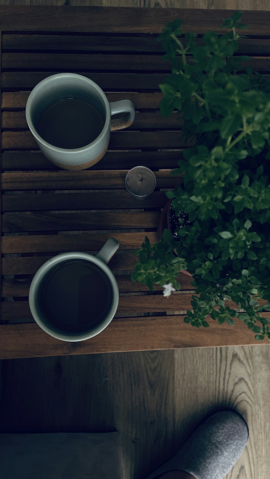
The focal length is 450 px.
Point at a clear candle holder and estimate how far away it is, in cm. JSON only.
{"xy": [140, 182], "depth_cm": 54.1}
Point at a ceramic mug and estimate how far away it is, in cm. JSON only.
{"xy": [78, 92], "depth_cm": 48.7}
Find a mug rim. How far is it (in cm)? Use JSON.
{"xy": [50, 267], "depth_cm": 45.3}
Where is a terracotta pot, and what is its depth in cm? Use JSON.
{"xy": [167, 224], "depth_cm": 50.3}
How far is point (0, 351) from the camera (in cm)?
52.1
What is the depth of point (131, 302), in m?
0.536
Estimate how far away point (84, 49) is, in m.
0.551
